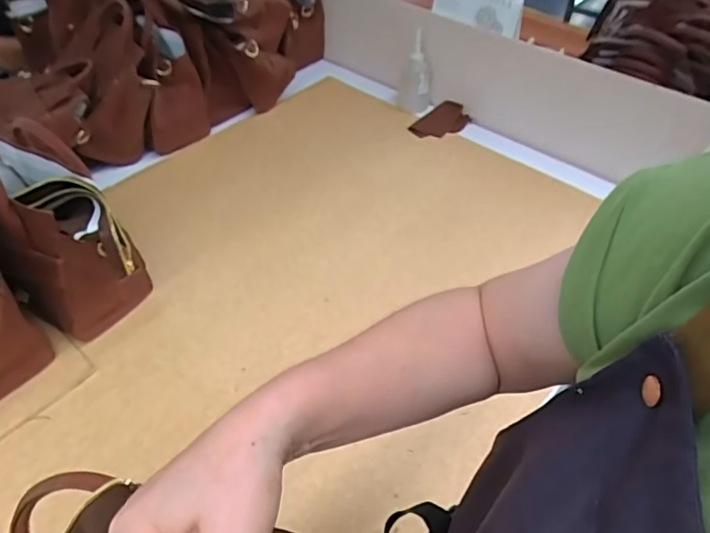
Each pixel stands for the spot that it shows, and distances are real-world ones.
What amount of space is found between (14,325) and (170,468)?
475mm

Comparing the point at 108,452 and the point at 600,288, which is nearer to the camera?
the point at 600,288

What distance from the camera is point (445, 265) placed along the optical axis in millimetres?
859

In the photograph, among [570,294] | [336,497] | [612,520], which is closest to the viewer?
[612,520]

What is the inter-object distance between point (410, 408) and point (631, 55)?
97.1 cm

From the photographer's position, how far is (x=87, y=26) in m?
0.95

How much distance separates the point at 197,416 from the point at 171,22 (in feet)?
2.17

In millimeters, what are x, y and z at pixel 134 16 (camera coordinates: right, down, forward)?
(-376, -425, 922)

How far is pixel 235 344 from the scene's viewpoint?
2.388 feet

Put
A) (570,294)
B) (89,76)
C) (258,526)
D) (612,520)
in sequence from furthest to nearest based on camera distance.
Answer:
(89,76)
(570,294)
(258,526)
(612,520)

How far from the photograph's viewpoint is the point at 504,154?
1040mm

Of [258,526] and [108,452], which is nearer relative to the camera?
[258,526]

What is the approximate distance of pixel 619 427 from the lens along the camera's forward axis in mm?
217

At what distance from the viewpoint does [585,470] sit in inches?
8.70

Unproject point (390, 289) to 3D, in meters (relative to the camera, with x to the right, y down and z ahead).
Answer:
(0.052, 0.034, 0.811)

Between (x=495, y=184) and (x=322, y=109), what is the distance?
421 millimetres

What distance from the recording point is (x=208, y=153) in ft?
3.30

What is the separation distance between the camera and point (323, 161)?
1004 millimetres

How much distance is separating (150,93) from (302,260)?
376 mm

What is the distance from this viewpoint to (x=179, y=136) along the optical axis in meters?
0.98

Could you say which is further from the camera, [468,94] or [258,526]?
[468,94]

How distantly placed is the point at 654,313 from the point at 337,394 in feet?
0.53

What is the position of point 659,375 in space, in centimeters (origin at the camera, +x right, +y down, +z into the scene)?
(11.6, 4.2, 20.7)
